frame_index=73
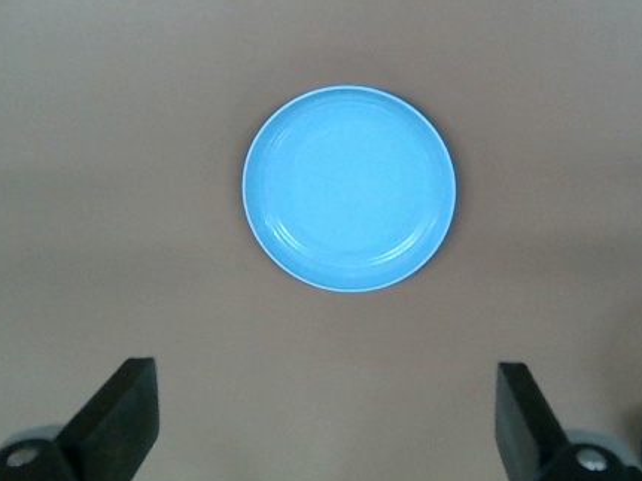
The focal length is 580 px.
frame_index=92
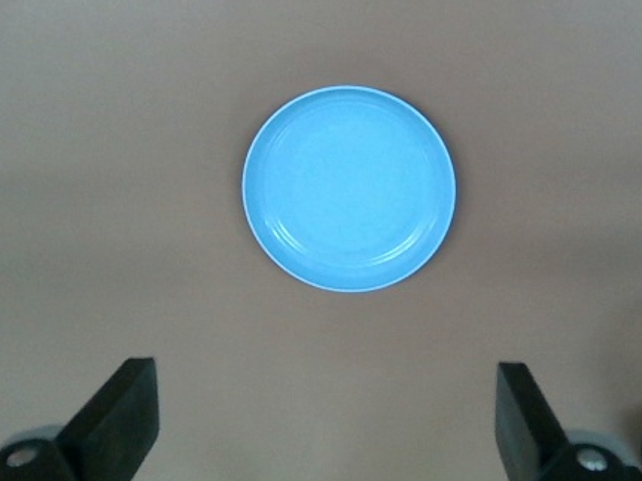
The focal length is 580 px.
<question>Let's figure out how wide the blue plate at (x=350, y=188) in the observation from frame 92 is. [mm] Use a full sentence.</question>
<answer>The blue plate at (x=350, y=188) in the observation from frame 92 measures 202 millimeters across.</answer>
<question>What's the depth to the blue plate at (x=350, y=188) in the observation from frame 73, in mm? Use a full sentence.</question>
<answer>From the lens, the blue plate at (x=350, y=188) in the observation from frame 73 is about 556 millimeters away.</answer>
